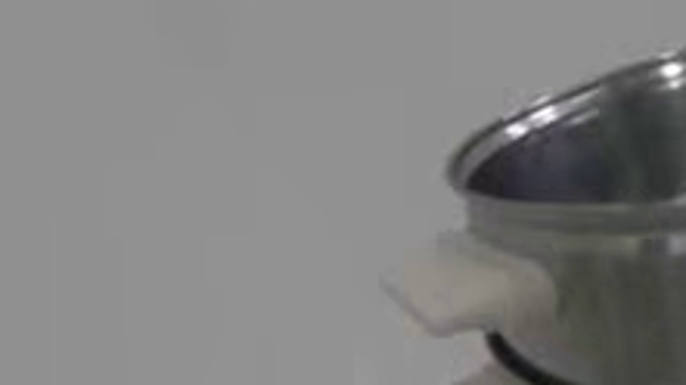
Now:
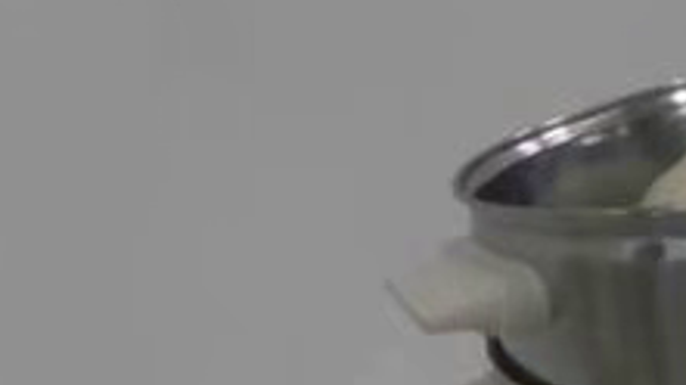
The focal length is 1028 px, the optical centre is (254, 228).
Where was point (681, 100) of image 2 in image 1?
[669, 74]
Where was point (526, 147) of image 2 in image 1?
[514, 129]
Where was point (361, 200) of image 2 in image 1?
[345, 184]
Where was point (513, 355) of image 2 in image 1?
[515, 349]
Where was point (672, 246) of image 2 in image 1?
[676, 241]
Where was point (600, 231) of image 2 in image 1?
[603, 226]
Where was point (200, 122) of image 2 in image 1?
[178, 112]
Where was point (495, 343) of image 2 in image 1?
[496, 337]
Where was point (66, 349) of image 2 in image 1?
[53, 348]
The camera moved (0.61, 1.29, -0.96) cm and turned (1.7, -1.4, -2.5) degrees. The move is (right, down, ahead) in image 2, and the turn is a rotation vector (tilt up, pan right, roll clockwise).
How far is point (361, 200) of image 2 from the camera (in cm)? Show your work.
Same point in image 1: (345, 184)
Lens distortion: small
Without the rotation = (345, 184) rotated by (-1.7, 1.4, 2.5) degrees = (371, 219)
Disparity in y = 219 - 200 = 19 px
Pixels from centre = 219 - 228 = -9 px
Depth = (focal length * move down - pixels from centre * move ahead) / disparity = (1028 * 1.29 - (-9) * (-0.96)) / 19 = (1326.12 - 8.64) / 19 = 1317.48 / 19 = 69.3 cm
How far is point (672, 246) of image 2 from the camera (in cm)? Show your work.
Same point in image 1: (676, 241)
Lens distortion: small
Without the rotation = (676, 241) rotated by (-1.7, 1.4, 2.5) degrees = (704, 291)
Disparity in y = 291 - 246 = 45 px
Pixels from centre = 291 - 228 = 63 px
Depth = (focal length * move down - pixels from centre * move ahead) / disparity = (1028 * 1.29 - 63 * (-0.96)) / 45 = (1326.12 - (-60.48)) / 45 = 1386.6 / 45 = 30.8 cm
